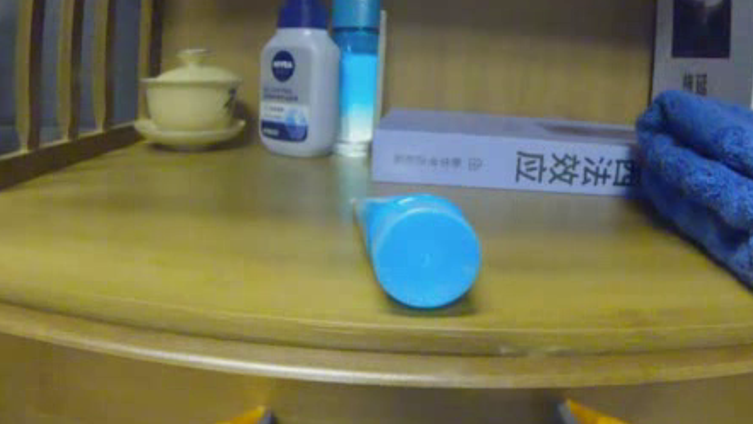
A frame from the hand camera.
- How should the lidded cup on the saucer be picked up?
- Lift it gently by the saucer and keep it level so the lid doesn't slide off.
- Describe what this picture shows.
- A wooden surface holds a blue tube lying near the front edge, with a lidded cup on a saucer, bottles, books and a blue towel around it.
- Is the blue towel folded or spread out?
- Folded
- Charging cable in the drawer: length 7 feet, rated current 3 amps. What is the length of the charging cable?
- The charging cable is 7 feet long.
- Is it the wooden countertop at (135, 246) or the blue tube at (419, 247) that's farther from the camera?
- the wooden countertop
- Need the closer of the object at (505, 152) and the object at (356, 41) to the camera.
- the object at (505, 152)
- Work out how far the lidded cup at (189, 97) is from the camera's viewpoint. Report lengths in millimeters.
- 378 mm
